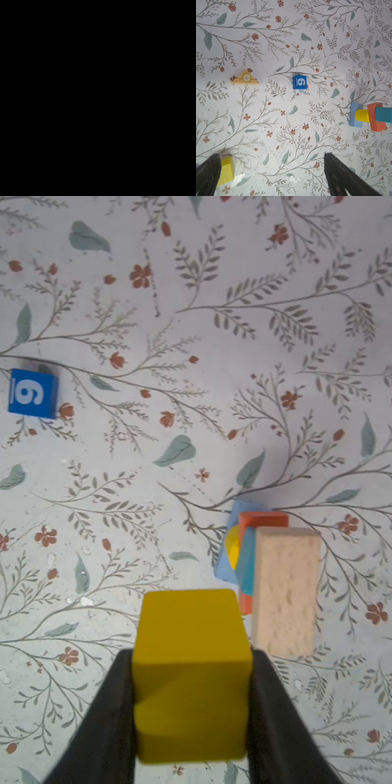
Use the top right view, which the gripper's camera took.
depth from camera for the surface at (344, 104)
[m] Return JSON.
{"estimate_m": 0.342}
which is deeper the surface at (296, 12) or the surface at (199, 105)
Return JSON.
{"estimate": "surface at (296, 12)"}
The tan triangle block located at (245, 78) or the surface at (368, 114): which one is nearer the camera? Return JSON.
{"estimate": "tan triangle block located at (245, 78)"}
Estimate the distance from the camera to the surface at (384, 108). [m] Return JSON.
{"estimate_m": 0.279}
Please report the distance between the lens and the surface at (244, 62). [m] Return JSON.
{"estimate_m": 0.228}
How far is the tan triangle block located at (245, 78) from the surface at (344, 104)? [m] Return JSON.
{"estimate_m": 0.276}
i need the depth for the surface at (266, 162)
[m] Return JSON.
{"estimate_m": 0.241}
I'd like to know the distance between the surface at (266, 162) and the surface at (368, 114). [m] Return JSON.
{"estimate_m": 0.266}
